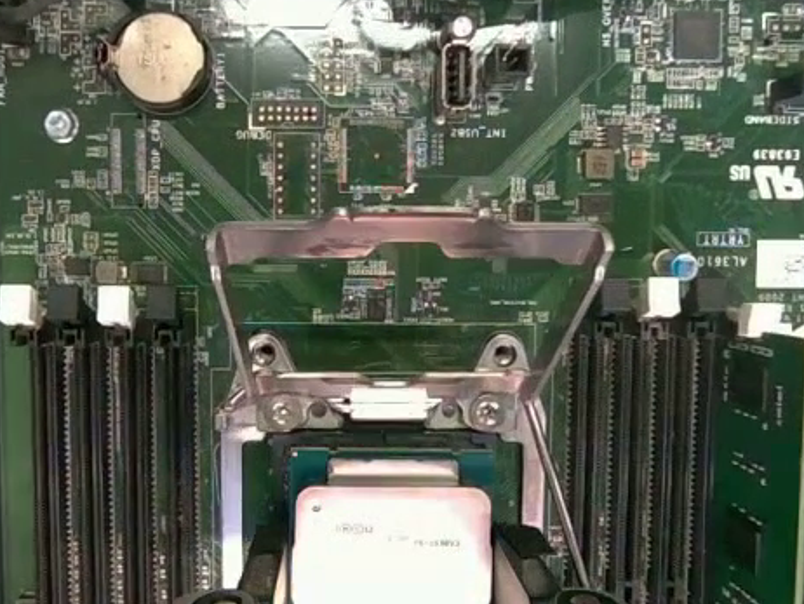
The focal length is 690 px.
> A puck slides from the socket @ (260, 489) horizontally toward the right border of the image. Will it go over the image's central vertical line?
Options: no | yes
yes
> Where would you grab the socket @ (260, 489), its right or left side, to pull it in toward the middle of the image?
Options: left | right
right
> Which vertical rule-of-thirds line is the round battery @ (166, 54) nearer to: right or left?
Options: right | left
left
